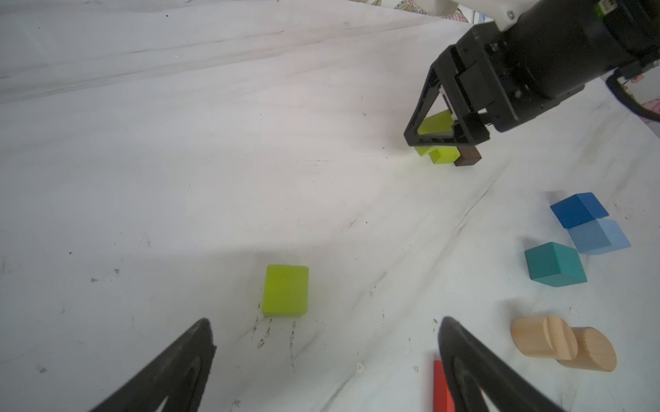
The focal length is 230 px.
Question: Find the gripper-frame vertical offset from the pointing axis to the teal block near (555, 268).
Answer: 6.6 centimeters down.

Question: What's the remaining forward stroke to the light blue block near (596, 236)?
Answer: About 14.8 centimeters.

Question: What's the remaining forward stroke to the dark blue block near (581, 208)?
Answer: About 17.1 centimeters.

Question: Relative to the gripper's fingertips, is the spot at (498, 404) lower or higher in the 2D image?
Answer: Lower.

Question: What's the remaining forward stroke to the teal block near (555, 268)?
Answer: About 10.6 centimeters.

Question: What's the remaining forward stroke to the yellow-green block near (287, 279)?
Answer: About 6.0 centimeters.

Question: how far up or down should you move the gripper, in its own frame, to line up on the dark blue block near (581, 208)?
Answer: 4.1 centimeters down.

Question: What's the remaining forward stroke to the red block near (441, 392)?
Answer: About 3.0 centimeters.

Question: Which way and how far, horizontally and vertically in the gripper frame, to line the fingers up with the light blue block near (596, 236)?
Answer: 30.4 centimeters to the right, 6.2 centimeters down.

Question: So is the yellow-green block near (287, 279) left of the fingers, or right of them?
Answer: Left.

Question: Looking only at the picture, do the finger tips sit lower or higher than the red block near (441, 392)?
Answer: Higher.

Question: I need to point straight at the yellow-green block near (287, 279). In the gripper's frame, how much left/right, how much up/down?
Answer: 2.6 centimeters to the left, 3.1 centimeters down.

